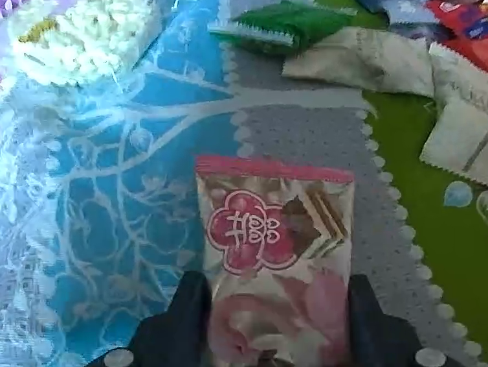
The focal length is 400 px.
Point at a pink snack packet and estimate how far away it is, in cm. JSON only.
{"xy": [276, 223], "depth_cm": 10.8}
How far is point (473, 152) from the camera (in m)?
0.172
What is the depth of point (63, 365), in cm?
9.9
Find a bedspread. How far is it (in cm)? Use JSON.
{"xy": [35, 220], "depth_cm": 12.2}
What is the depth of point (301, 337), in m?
0.100
